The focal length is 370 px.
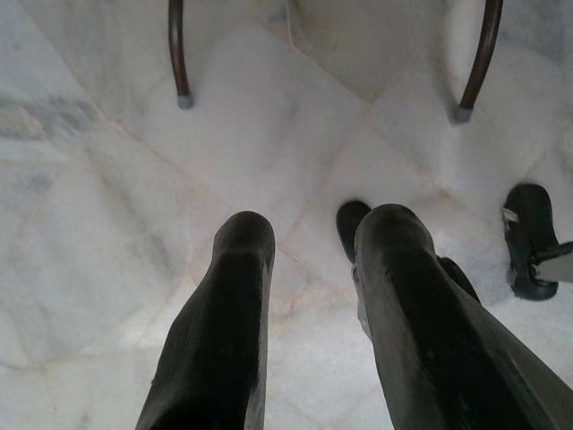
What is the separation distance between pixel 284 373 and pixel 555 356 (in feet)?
1.52

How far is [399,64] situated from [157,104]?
40.8cm

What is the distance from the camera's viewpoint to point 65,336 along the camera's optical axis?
2.225ft

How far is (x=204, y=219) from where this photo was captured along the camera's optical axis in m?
0.63

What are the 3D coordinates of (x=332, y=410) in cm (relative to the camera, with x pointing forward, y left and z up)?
(65.2, -7.6, -35.1)

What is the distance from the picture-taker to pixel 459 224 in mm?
608

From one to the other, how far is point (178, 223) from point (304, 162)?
24.2cm

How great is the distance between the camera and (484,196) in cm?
60.1

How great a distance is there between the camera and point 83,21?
24.87 inches

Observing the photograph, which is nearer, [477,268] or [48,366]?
[477,268]

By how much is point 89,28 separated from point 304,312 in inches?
24.32

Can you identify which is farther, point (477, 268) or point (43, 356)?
point (43, 356)

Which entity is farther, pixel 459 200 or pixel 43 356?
pixel 43 356

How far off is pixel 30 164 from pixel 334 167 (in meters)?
0.54

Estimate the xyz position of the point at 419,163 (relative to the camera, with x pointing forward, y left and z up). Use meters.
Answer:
(0.603, -0.213, 0.083)

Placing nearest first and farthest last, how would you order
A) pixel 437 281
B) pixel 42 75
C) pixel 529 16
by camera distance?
1. pixel 437 281
2. pixel 529 16
3. pixel 42 75

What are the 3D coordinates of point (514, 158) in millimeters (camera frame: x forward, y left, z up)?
(593, -364, 91)

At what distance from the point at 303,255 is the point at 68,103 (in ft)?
1.59

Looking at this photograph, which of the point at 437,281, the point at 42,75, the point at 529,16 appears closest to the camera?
the point at 437,281

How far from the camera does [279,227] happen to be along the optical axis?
62.5cm

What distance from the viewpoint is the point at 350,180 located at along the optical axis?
2.002ft

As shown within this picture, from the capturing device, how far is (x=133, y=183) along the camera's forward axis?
637 mm

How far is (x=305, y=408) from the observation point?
0.66 meters
